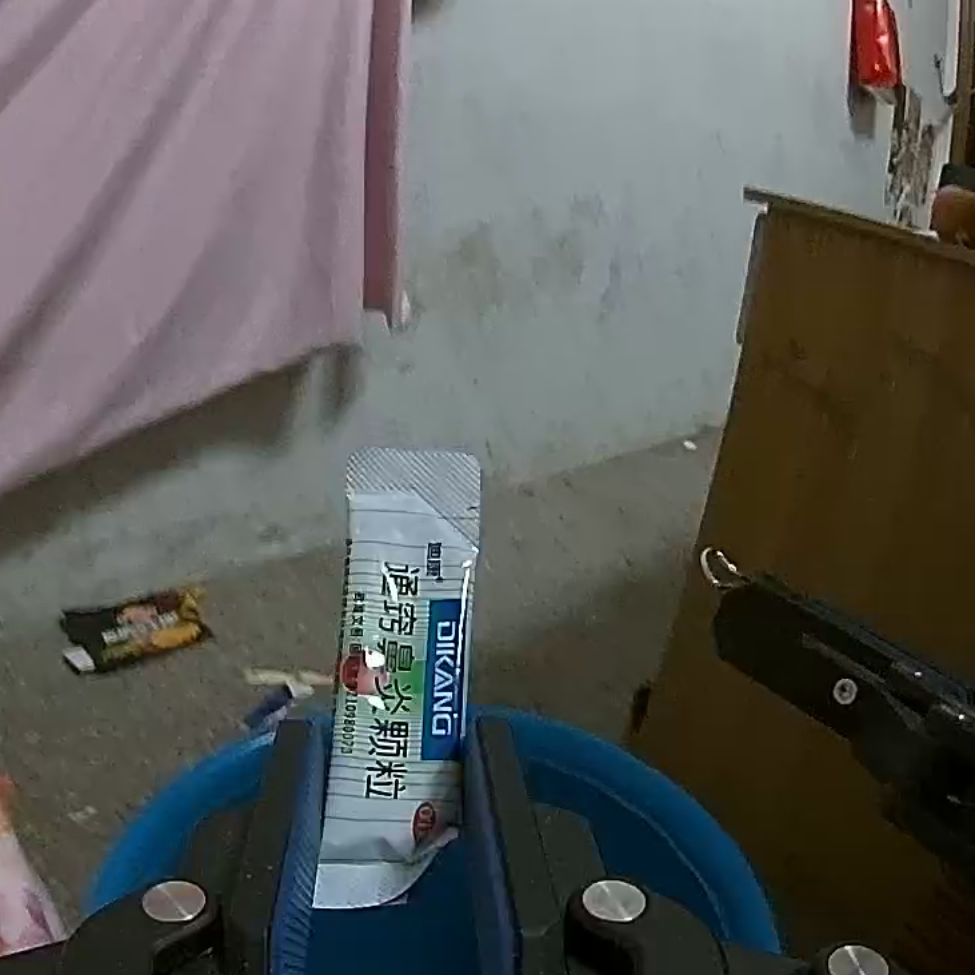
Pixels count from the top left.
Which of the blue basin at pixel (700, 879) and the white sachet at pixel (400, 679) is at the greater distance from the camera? blue basin
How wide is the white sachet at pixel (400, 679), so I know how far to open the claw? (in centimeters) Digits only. 2.0
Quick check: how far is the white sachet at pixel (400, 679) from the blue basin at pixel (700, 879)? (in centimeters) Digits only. 25.7
